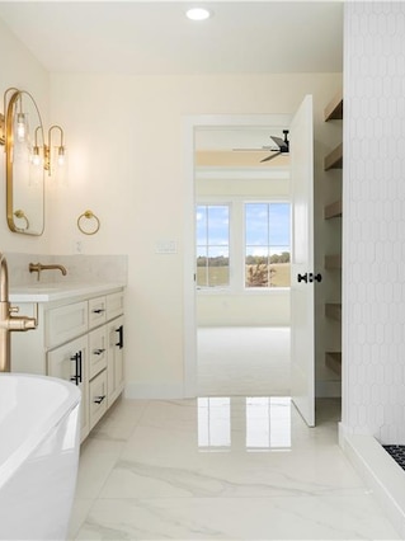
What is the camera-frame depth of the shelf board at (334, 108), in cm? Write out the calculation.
Opposite edges: (337, 93), (337, 120)
Real span across the view ≈ 17.7 cm
Span in the image = 120 − 93 = 27 px
Focal length ≈ 530 px
Distance from the camera = focal length × real span / span in the image = 530 × 17.7 / 27 = 347.4 cm
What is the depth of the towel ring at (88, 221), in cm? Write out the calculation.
Opposite edges: (88, 209), (88, 236)
Real span across the view ≈ 19.6 cm
Span in the image = 236 − 209 = 27 px
Distance from the camera = focal length × real span / span in the image = 530 × 19.6 / 27 = 384.7 cm
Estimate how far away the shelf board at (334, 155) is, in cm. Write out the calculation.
Opposite edges: (340, 143), (340, 169)
Real span across the view ≈ 17.9 cm
Span in the image = 169 − 143 = 26 px
Distance from the camera = focal length × real span / span in the image = 530 × 17.9 / 26 = 364.9 cm
